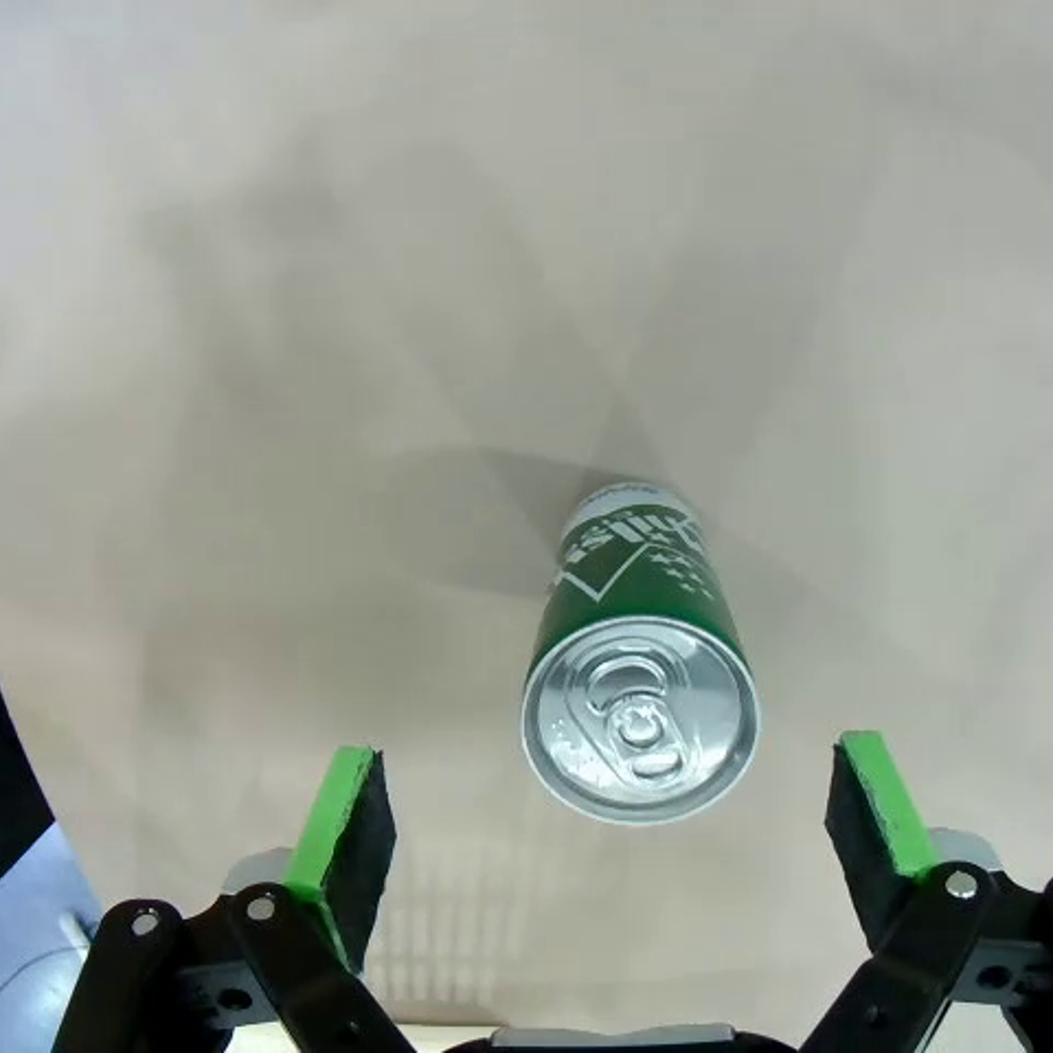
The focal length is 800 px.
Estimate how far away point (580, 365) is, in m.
0.275
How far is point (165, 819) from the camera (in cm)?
33.4
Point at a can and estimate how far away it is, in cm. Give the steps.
Position in the image: (641, 711)
Opposite edges: (525, 692), (733, 623)
Apparent size = √((733 − 525)² + (692 − 623)²) = 219 px
True size ≈ 4.9 cm
Distance = focal length × true size ÷ apparent size = 800 × 4.9 ÷ 219 = 17.9 cm
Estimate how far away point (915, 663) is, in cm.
30.7
